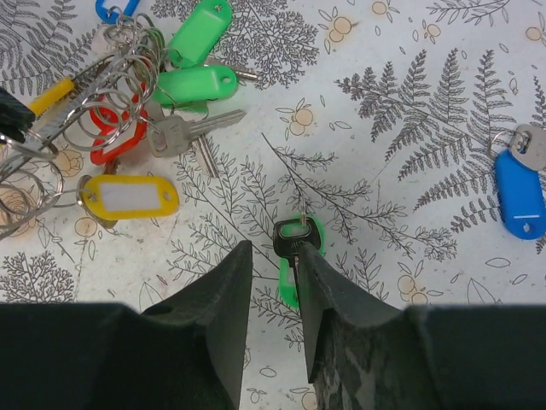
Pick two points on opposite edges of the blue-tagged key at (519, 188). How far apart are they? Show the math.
Real size ≈ 4.2 cm
Opposite edges: (516, 160), (527, 239)
Size in pixels = √((527 - 516)² + (239 - 160)²) = 80 px
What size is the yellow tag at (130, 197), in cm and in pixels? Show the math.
Real size ≈ 4.9 cm
Opposite edges: (81, 197), (177, 197)
Size in pixels = 177 - 81 = 96 px
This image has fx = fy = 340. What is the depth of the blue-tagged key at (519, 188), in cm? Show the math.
Depth = focal length × real size / size in pixels = 340 × 4.2 / 80 = 17.9 cm
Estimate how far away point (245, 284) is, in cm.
12.0
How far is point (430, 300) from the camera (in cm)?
17.2
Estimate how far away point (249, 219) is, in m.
0.180
